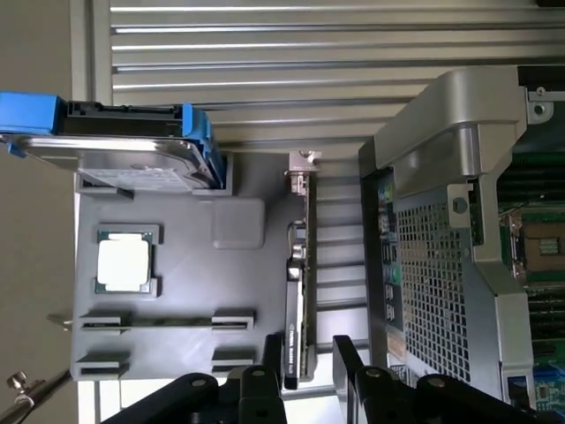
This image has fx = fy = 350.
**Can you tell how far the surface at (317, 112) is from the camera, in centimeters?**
35 cm

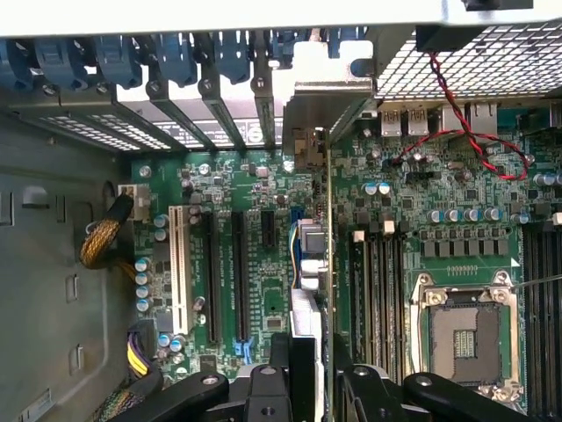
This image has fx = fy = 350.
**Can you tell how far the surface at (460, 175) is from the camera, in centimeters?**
24 cm

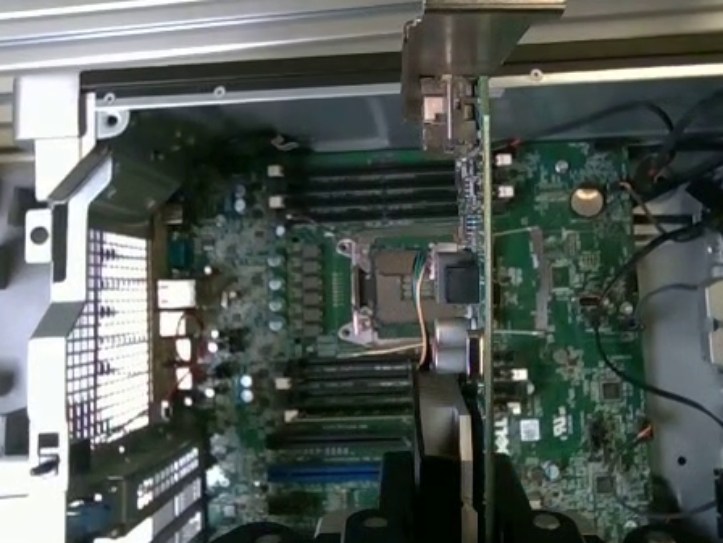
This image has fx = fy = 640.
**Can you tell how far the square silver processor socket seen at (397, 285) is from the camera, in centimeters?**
42 cm

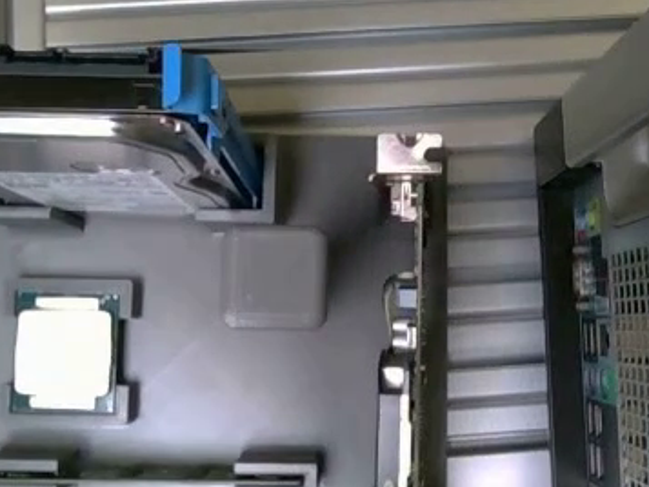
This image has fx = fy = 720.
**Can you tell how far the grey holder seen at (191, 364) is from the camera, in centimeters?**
33 cm

